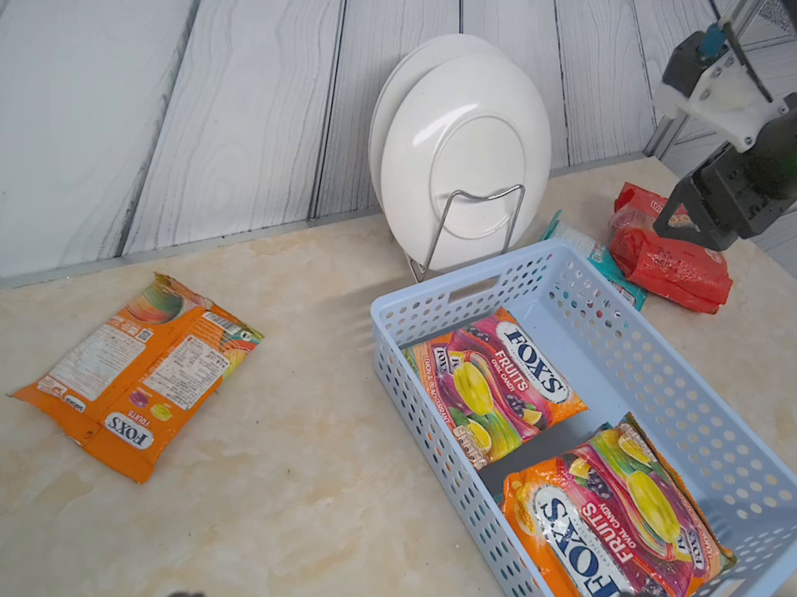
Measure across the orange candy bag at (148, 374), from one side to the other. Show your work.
Physical size ≈ 12.3 cm
Edge pixels: (95, 331), (196, 413)
Apparent size = √((196 - 95)² + (413 - 331)²) = 130 px
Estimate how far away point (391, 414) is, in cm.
42.3
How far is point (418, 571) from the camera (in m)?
0.35
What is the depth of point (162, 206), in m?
0.47
